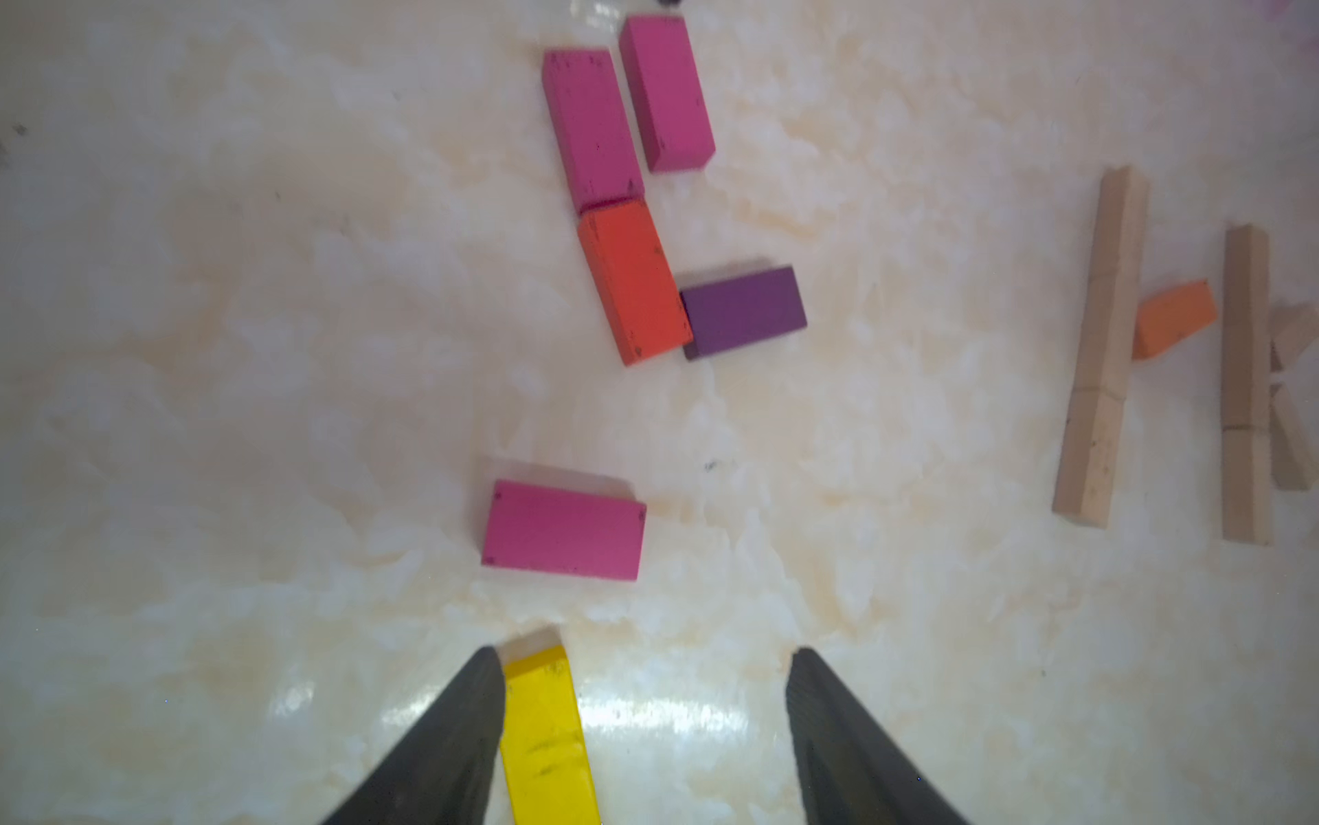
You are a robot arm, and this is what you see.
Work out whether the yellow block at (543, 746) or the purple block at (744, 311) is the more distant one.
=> purple block
